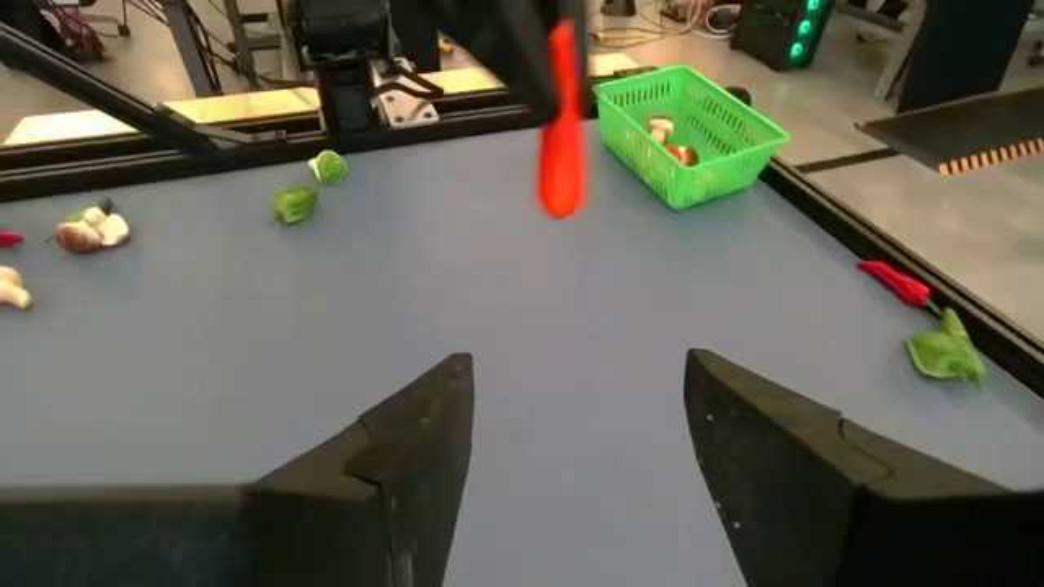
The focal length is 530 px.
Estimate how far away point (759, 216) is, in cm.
46.5
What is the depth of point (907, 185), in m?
2.104
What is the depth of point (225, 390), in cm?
31.4
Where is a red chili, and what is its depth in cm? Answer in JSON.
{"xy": [907, 287], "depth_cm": 37.9}
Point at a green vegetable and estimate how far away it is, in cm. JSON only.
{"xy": [296, 198], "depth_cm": 43.5}
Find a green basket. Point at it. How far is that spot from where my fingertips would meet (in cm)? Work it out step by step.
Where the fingertips would meet: pixel (572, 382), depth: about 10.9 cm
Green basket: pixel (729, 119), depth: about 49.4 cm
Forward = object depth - fingertip depth = 49.4 - 10.9 = 38.5 cm
Right of the fingertips: about 18.6 cm
Down from the fingertips: about -18.0 cm
Distance = sqrt(forward^2 + right^2 + down^2) = sqrt(38.5^2 + 18.6^2 + (-18.0)^2) = 46.4 cm
